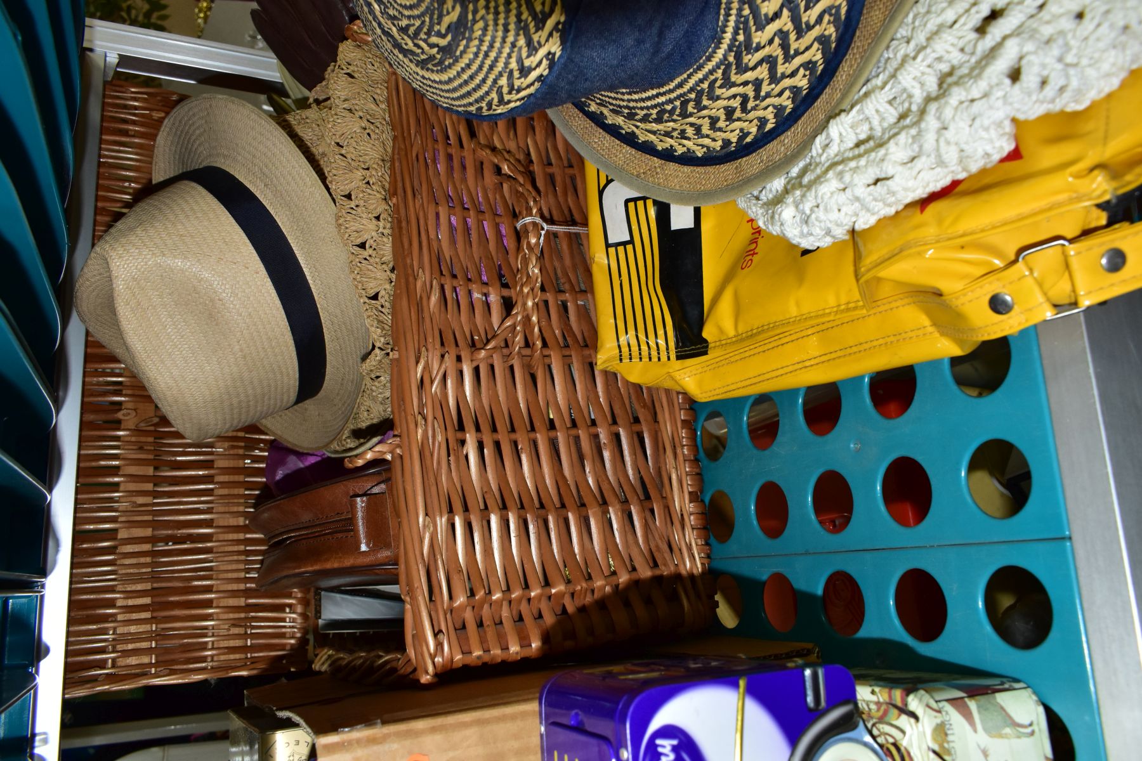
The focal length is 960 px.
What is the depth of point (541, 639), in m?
0.604
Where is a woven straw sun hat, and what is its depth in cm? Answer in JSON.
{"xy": [229, 283], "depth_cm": 62.0}
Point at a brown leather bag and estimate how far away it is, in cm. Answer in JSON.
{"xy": [330, 534], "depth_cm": 63.4}
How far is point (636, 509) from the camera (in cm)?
65.0
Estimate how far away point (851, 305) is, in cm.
50.9
